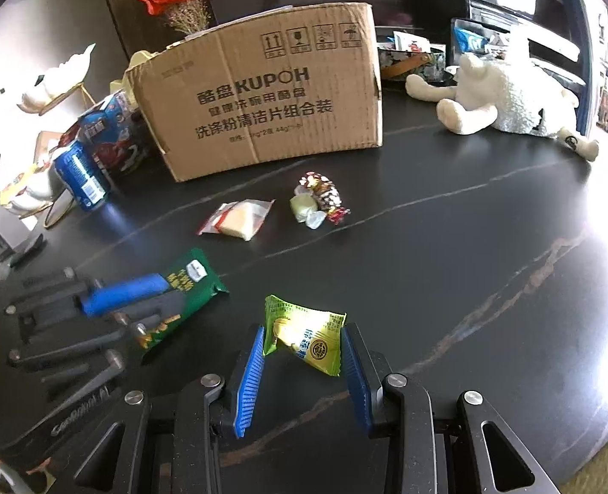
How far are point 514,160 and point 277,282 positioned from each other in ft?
0.96

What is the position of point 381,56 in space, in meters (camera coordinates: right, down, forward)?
(0.138, -0.343, 0.367)

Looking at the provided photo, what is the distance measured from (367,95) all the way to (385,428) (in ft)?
0.79

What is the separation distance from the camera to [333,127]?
0.23m

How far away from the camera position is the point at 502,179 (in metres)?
0.20

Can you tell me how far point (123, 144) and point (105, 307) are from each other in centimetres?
33.7

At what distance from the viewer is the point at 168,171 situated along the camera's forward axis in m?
0.32

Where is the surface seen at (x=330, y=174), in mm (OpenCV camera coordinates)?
(25, -68, 240)

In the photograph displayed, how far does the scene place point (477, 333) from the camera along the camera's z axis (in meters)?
0.12

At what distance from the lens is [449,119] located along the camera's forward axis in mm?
249

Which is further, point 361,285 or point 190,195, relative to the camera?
point 190,195

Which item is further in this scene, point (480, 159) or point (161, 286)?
point (480, 159)

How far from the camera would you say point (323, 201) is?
19.5 cm

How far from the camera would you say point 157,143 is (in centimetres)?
23.4

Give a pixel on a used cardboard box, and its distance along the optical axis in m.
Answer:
(265, 93), 0.205 m

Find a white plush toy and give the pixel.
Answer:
(508, 98)

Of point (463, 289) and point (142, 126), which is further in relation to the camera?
point (142, 126)

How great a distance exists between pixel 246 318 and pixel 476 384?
0.476ft

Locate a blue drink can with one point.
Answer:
[79, 175]

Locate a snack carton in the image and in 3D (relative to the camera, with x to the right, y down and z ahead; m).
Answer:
(113, 136), at (-0.296, -0.178, 0.307)

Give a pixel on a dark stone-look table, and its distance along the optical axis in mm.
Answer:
[448, 230], 176 mm

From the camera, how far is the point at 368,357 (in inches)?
3.30
